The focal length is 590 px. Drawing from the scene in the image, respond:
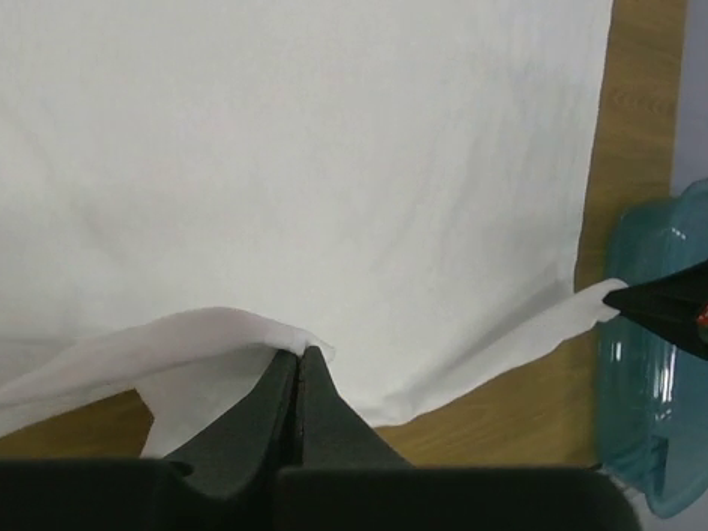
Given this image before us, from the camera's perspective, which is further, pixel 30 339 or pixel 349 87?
pixel 349 87

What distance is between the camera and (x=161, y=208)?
30.8 centimetres

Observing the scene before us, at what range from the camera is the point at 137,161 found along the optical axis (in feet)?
0.97

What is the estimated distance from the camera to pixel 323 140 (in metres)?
0.38

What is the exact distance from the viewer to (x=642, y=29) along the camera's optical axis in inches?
25.40

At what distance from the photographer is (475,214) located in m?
0.48

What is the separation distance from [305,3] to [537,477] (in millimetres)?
367

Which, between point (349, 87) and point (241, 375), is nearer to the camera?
point (241, 375)

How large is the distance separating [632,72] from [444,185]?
322mm

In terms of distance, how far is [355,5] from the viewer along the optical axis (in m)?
0.38

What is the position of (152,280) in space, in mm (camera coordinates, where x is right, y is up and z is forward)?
(-107, -8, 308)

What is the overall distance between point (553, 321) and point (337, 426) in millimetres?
451

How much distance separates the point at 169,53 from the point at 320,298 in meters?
0.17

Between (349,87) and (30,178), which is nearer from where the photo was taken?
(30,178)

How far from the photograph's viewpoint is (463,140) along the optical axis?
0.47 m

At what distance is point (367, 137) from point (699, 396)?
1.936ft

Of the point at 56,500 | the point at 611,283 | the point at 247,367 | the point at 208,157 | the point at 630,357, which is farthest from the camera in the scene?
the point at 630,357

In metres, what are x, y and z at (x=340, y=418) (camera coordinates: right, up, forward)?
(-0.002, -0.025, 0.095)

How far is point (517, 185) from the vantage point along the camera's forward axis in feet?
1.70

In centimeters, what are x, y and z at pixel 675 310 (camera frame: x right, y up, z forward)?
(24.9, -3.5, 46.6)

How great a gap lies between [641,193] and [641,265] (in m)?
0.10

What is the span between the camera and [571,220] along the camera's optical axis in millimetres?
587

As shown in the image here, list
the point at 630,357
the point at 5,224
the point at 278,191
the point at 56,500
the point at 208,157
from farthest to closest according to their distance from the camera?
the point at 630,357 > the point at 278,191 > the point at 208,157 > the point at 5,224 > the point at 56,500
